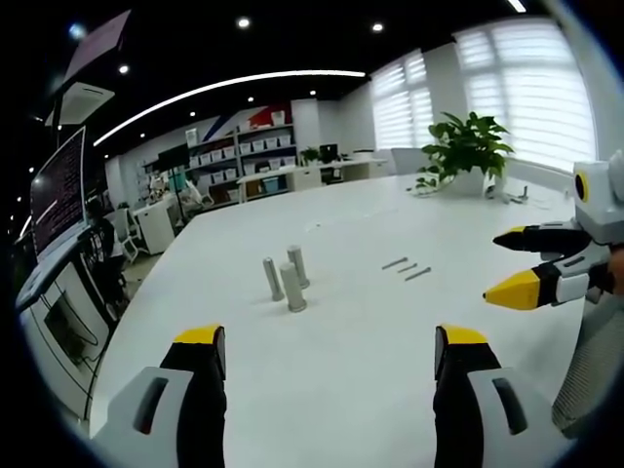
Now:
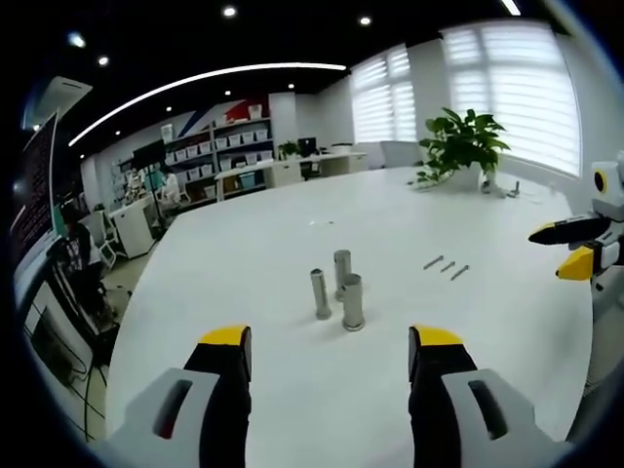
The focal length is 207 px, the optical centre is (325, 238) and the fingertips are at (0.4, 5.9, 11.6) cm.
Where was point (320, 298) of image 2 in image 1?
[273, 284]
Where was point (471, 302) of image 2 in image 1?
[417, 302]
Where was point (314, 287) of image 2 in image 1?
[267, 274]
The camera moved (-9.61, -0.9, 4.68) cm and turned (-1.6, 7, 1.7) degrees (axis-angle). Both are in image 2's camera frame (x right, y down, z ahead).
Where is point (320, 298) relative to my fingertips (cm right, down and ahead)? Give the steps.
Same point in image 1: (273, 284)
Lens distortion: small
With the camera's turn undone = (273, 284) rotated by (1.6, -7, -1.7) degrees = (247, 282)
Shift in x = 247 − 320 = -73 px
Pixels from centre = 247 − 325 = -78 px
Depth = (focal length × move right − pixels from centre × move ahead) ÷ shift = (207 × (-9.61) − (-78) × 4.68) ÷ (-73) = (-1989.27 − (-365.04)) ÷ (-73) = -1624.23 ÷ (-73) = 22.2 cm
Right of the camera ≈ -0.5 cm
Down from the camera ≈ 6.6 cm
Offset = (right, down, depth) − fingertips = (-0.5, 6.6, 22.2) − (0.4, 5.9, 11.6) = (-0.9, 0.7, 10.6) cm
Between the fingers? no
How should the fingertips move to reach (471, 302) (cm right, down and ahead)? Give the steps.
Same point in image 1: (417, 302)
Lens distortion: too large to triangulate
Estimated depth ≈ 21.2 cm
Right of the camera ≈ 19.1 cm
Down from the camera ≈ 8.4 cm
Offset = (right, down, depth) − fingertips = (19.1, 8.4, 21.2) − (0.4, 5.9, 11.6) = (18.7, 2.5, 9.6) cm
Between the fingers? no
